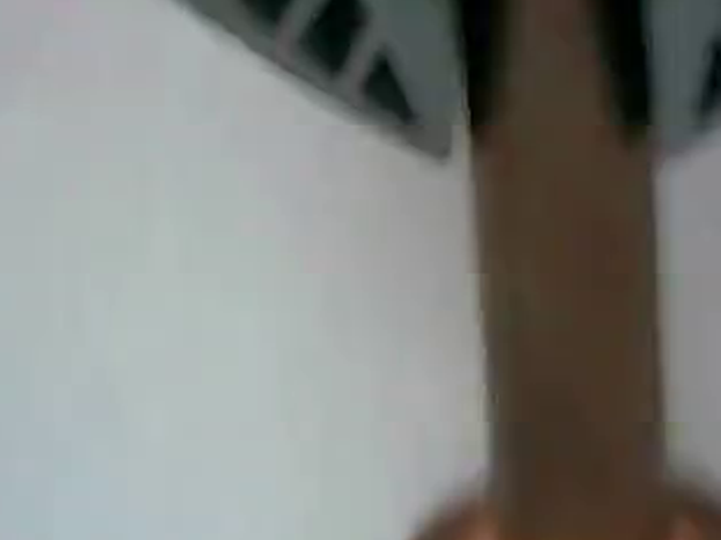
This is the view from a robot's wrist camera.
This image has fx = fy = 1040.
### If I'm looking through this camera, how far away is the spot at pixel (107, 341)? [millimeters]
151

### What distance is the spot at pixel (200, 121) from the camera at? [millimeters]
153

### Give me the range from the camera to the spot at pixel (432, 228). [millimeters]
148

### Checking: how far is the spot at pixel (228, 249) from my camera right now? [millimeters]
150

